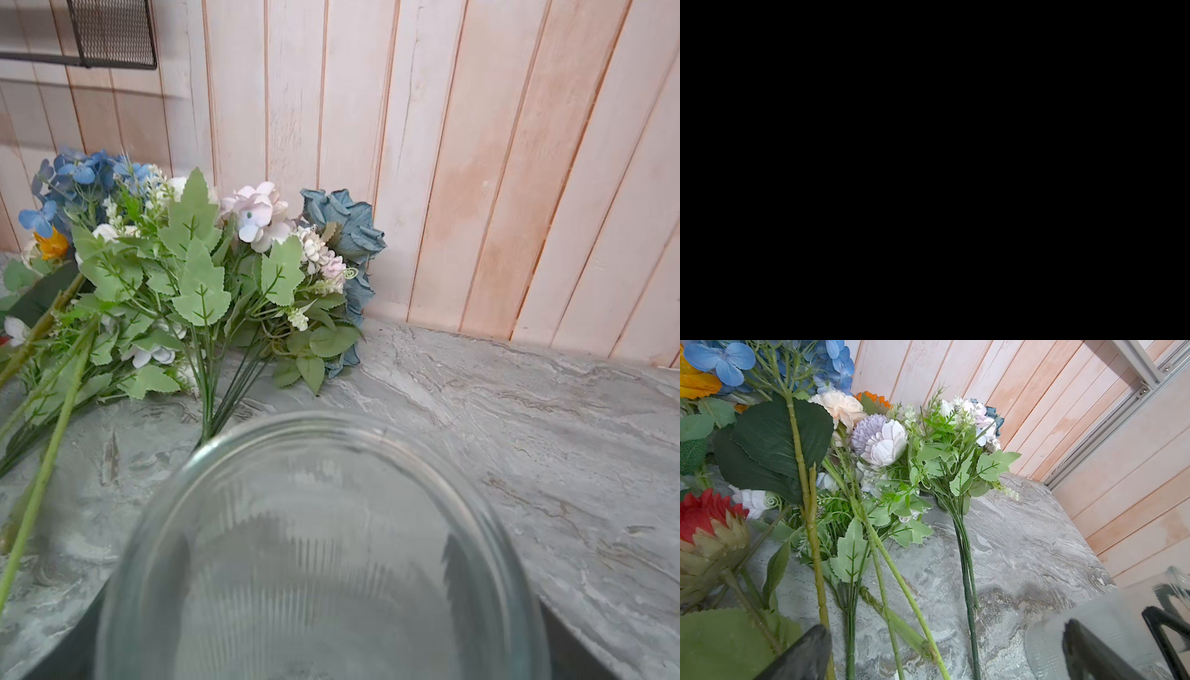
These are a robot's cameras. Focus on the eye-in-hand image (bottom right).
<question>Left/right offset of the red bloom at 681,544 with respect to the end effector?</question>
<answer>6.9 in to the left.</answer>
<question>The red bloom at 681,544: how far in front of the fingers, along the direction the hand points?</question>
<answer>About 2.8 in, forward only.</answer>
